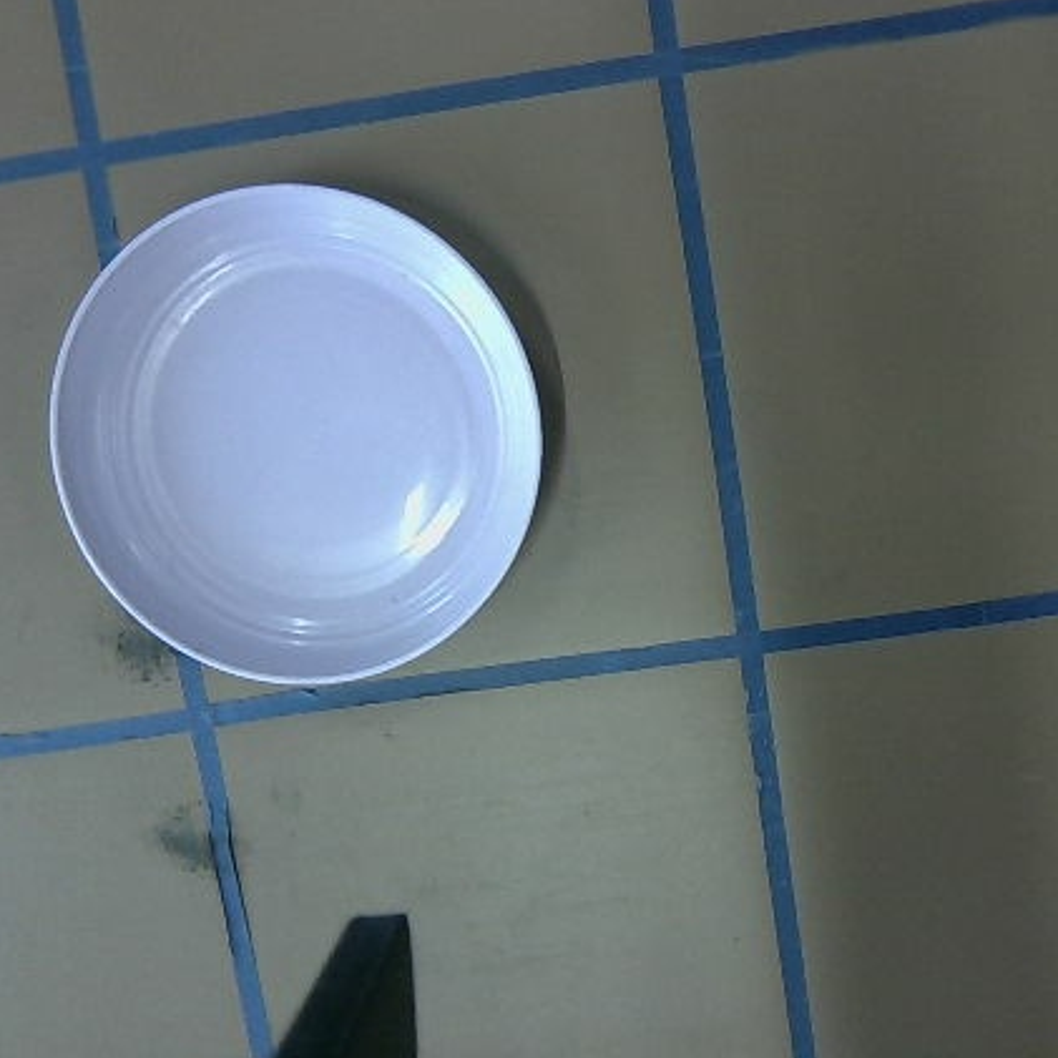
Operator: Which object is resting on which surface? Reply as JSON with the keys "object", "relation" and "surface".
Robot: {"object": "round dish", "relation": "on", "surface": "flat surface marked with blue lines"}
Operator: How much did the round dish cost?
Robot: The photo can't show what the dish cost, so I can't tell.
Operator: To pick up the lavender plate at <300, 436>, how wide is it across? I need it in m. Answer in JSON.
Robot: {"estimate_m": 0.200}
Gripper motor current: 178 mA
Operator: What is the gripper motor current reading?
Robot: 178 mA
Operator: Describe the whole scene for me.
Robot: A shiny, pale round dish sits empty on a dull beige-grey surface crossed by a grid of blue lines. A dark, tapered shape pokes in from the bottom edge, and there are a few dark smudges on the surface to the left.
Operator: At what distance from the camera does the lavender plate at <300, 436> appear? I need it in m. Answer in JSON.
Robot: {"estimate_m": 0.488}
